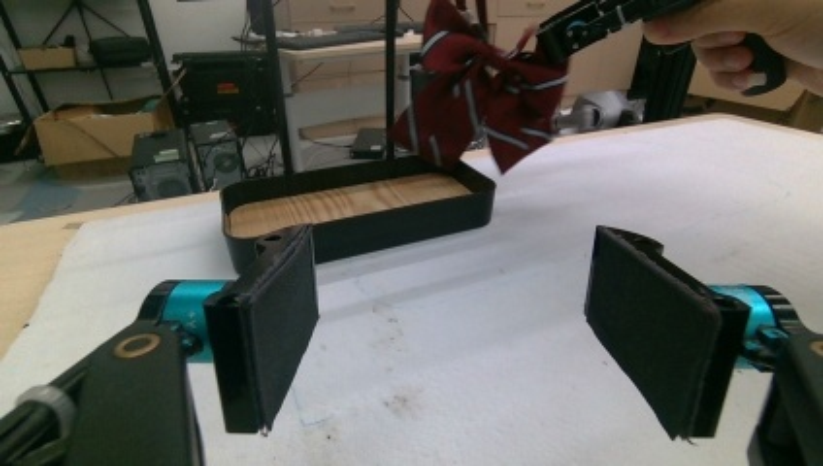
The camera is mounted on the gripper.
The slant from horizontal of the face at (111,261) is 0 degrees.
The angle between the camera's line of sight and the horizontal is 30 degrees.
